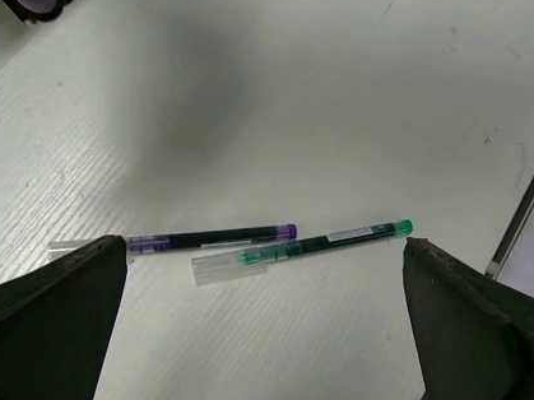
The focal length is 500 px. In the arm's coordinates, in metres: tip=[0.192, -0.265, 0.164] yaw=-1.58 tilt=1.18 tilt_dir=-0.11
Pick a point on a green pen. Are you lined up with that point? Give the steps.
Green pen: at (226, 266)
Going straight down, the gripper lands at: (211, 290)
Offset right in the image ≈ 0.008 m
Offset up in the image ≈ 0.014 m
Image right, in the arm's axes = (cos(yaw), sin(yaw)) = (cos(-1.58), sin(-1.58)) = (-0.009, -1.000)
Image up, in the arm's axes = (-sin(yaw), cos(yaw)) = (1.000, -0.009)
Move = offset right × image right + offset up × image up = 0.008 × (-0.009, -1.000) + 0.014 × (1.000, -0.009) = (0.014, -0.008) m
New position = tip + move = (0.192, -0.265) + (0.014, -0.008) = (0.206, -0.273) m
Length of the move = √(0.014² + (-0.008)²) = 0.016 m
Lined up (within 0.02 m)? 0.016 < 0.02, so yes
